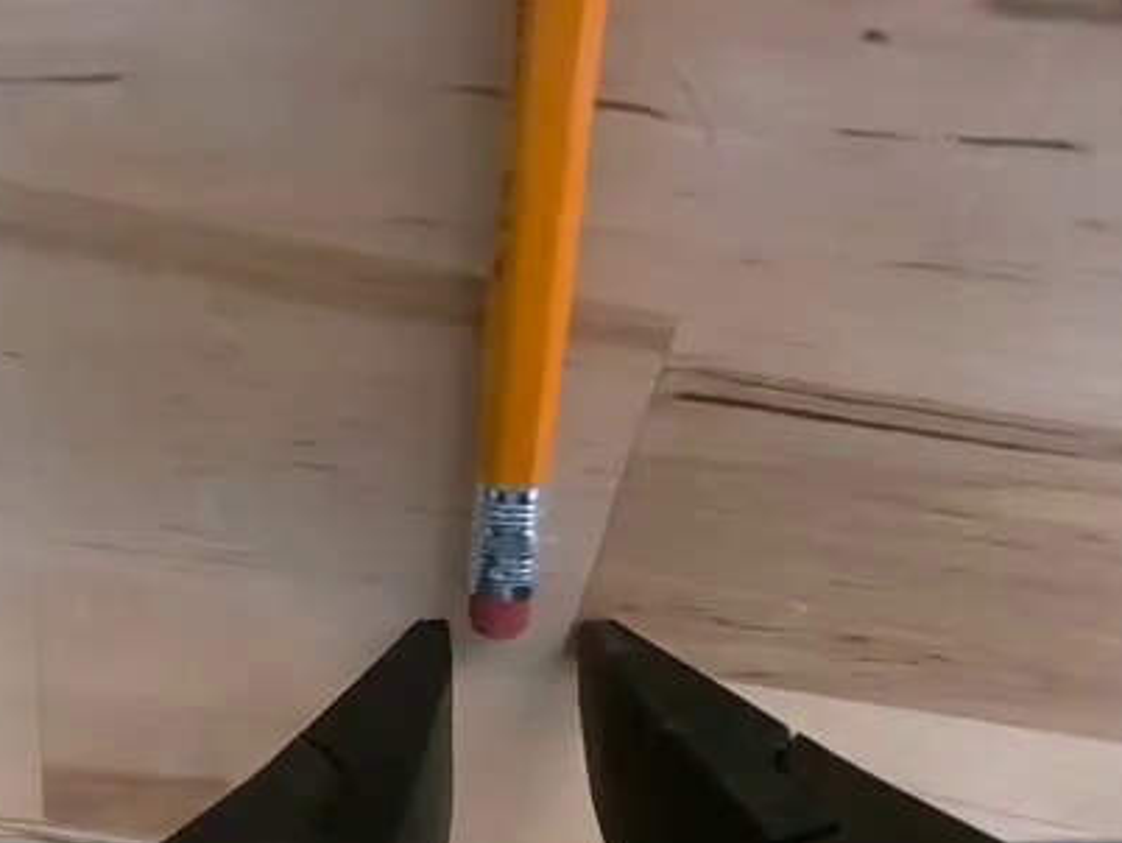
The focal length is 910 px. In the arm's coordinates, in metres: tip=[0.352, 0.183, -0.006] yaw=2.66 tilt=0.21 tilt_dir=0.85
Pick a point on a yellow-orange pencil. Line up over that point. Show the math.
Yellow-orange pencil: pixel (531, 244)
Spot straight below the gripper: (532, 646)
Error right in the picture ≈ -0.003 m
Error up in the picture ≈ 0.049 m
Picture right, in the arm's axes = (cos(yaw), sin(yaw)) = (cos(2.66), sin(2.66)) = (-0.886, 0.463)
Picture up, in the arm's axes = (-sin(yaw), cos(yaw)) = (-0.463, -0.886)
Move = error right * picture right + error up * picture up = -0.003 * (-0.886, 0.463) + 0.049 * (-0.463, -0.886) = (-0.020, -0.045) m
Goal = tip + move = (0.352, 0.183) + (-0.020, -0.045) = (0.332, 0.138) m
Distance to move = sqrt((-0.020)^2 + (-0.045)^2) = 0.049 m
Lined up before moving (within 0.02 m)? 0.049 >= 0.02, so no
